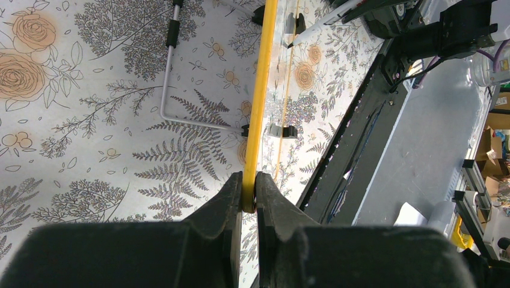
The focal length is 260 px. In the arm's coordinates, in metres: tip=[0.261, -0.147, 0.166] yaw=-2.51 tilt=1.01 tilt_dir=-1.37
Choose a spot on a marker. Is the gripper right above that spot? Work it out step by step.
Marker: at (328, 20)
Where the gripper would land: (173, 164)
Error right in the image: about 0.100 m
Error up in the image: about 0.133 m
Image right, in the arm's axes = (cos(yaw), sin(yaw)) = (cos(-2.51), sin(-2.51)) = (-0.807, -0.590)
Image up, in the arm's axes = (-sin(yaw), cos(yaw)) = (0.590, -0.807)
Move = error right * image right + error up * image up = 0.100 * (-0.807, -0.590) + 0.133 * (0.590, -0.807) = (-0.002, -0.166) m
New position = tip + move = (0.261, -0.147) + (-0.002, -0.166) = (0.259, -0.313) m
Distance to move = sqrt((-0.002)^2 + (-0.166)^2) = 0.166 m
Lined up (within 0.02 m)? 0.166 >= 0.02, so no
